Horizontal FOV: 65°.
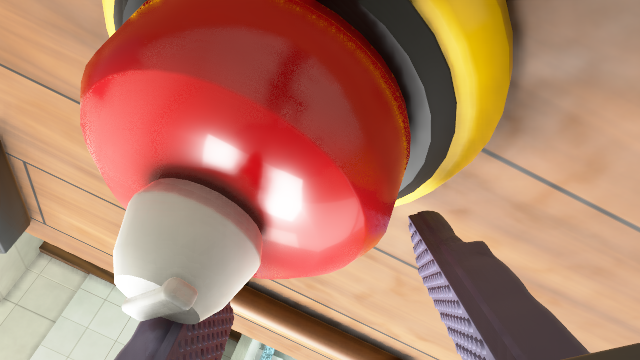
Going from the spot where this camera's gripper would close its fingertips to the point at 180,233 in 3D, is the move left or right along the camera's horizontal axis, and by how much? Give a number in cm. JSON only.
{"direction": "left", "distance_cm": 3.3}

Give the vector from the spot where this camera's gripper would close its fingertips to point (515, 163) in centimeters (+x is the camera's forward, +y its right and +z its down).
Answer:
(1.0, 7.5, -3.8)

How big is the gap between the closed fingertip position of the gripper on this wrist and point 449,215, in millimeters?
78

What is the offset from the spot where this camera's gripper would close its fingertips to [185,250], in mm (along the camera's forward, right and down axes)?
(-63, -32, -15)

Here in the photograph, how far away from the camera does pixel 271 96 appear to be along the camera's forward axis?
11.3 cm

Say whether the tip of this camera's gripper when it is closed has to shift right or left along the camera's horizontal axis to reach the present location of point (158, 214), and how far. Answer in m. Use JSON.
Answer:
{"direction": "left", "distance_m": 0.039}

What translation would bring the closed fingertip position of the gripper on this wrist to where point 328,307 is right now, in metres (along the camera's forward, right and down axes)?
(0.173, 0.006, 0.058)

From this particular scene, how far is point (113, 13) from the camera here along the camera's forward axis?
0.17 metres

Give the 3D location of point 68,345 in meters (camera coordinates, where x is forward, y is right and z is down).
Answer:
(2.813, -1.408, 0.927)

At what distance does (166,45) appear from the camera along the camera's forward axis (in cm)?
11.6

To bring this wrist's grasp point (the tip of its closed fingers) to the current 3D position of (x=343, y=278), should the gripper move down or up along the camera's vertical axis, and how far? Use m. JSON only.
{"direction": "down", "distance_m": 0.030}

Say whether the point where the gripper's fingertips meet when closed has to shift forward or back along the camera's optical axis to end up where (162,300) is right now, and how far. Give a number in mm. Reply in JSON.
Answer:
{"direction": "back", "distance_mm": 66}

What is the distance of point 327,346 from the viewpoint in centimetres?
36.5

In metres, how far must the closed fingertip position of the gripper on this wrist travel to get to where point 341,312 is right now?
0.18

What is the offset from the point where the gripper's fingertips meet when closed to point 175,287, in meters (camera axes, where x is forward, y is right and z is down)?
(-0.067, -0.033, -0.007)

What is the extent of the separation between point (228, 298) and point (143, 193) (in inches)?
1.37

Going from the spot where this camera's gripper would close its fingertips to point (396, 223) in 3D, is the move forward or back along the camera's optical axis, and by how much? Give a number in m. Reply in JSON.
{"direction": "forward", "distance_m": 0.066}

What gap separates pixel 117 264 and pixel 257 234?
0.04 meters

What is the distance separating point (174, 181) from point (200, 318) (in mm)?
36

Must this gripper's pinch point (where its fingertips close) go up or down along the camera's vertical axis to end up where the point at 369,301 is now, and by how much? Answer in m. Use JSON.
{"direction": "down", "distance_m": 0.047}
